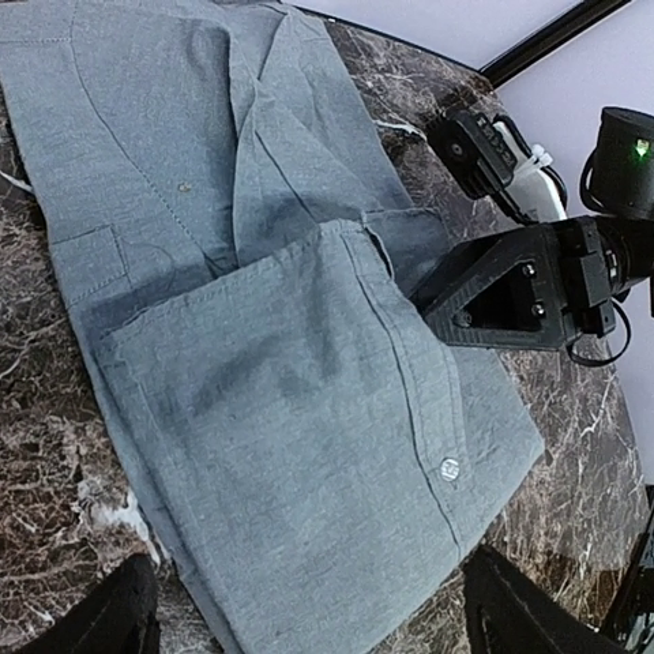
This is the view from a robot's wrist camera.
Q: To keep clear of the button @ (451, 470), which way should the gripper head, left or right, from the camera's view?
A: left
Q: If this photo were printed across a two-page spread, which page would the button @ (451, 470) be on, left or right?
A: right
